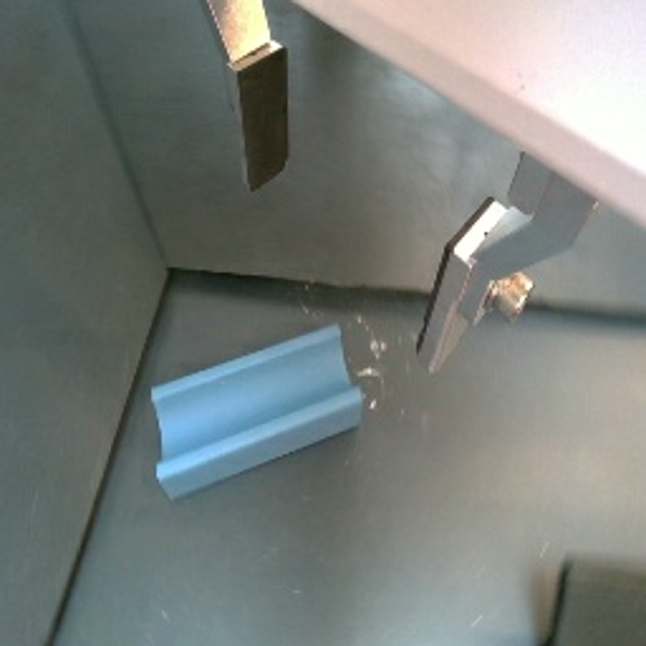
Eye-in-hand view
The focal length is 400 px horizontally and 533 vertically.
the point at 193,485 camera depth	0.188 m
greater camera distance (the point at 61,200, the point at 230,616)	the point at 61,200
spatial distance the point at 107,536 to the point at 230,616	0.067 m
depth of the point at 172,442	0.195 m
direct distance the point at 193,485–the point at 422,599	0.112 m
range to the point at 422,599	0.175 m
